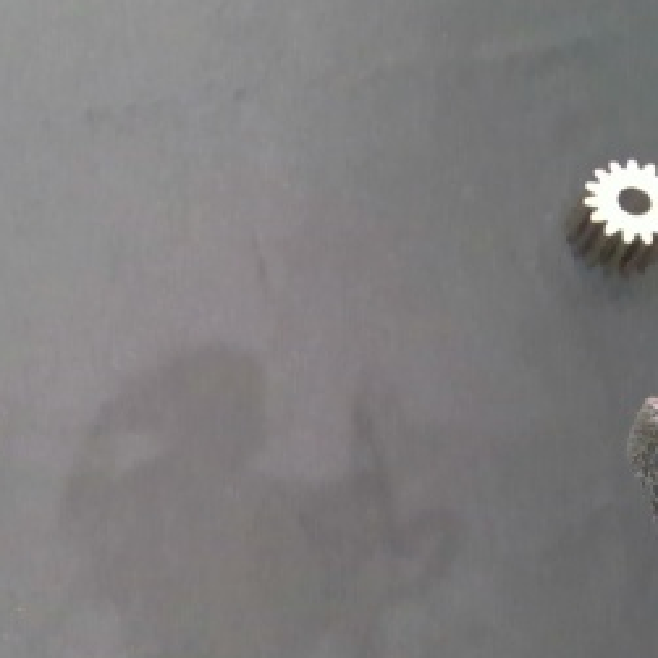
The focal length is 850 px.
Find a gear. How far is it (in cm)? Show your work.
Location: (627, 213)
Endpoints: (595, 263), (657, 169)
Span in the image = √((657 − 595)² + (263 − 169)²) = 113 px
True span ≈ 4.7 cm
Depth = focal length × true span / span in the image = 850 × 4.7 / 113 = 35.4 cm
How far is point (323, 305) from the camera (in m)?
0.376
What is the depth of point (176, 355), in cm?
36.9
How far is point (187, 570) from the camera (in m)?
0.337
